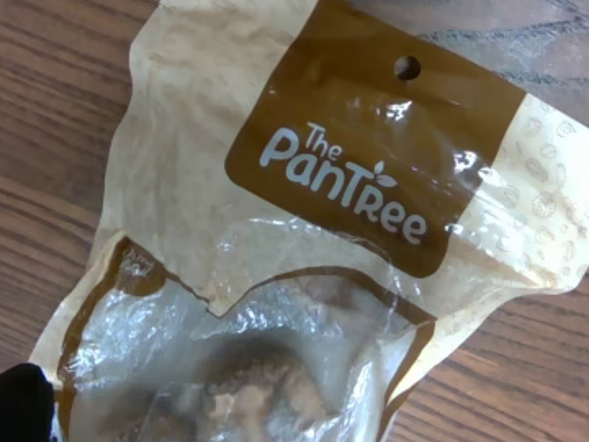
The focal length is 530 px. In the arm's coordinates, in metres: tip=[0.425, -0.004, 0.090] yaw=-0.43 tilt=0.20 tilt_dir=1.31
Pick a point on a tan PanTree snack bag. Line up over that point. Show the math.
Tan PanTree snack bag: pixel (355, 195)
Going straight down, the gripper lands at: (327, 263)
Gap right in the picture ~ 0.008 m
Gap up in the picture ~ 0.020 m
Picture right, in the arm's axes = (cos(yaw), sin(yaw)) = (cos(-0.43), sin(-0.43)) = (0.909, -0.417)
Picture up, in the arm's axes = (-sin(yaw), cos(yaw)) = (0.417, 0.909)
Move = gap right * picture right + gap up * picture up = 0.008 * (0.909, -0.417) + 0.020 * (0.417, 0.909) = (0.016, 0.015) m
New position = tip + move = (0.425, -0.004) + (0.016, 0.015) = (0.441, 0.011) m
Distance to move = sqrt(0.016**2 + 0.015**2) = 0.022 m
Lined up before the move (within 0.02 m)? 0.022 >= 0.02, so no
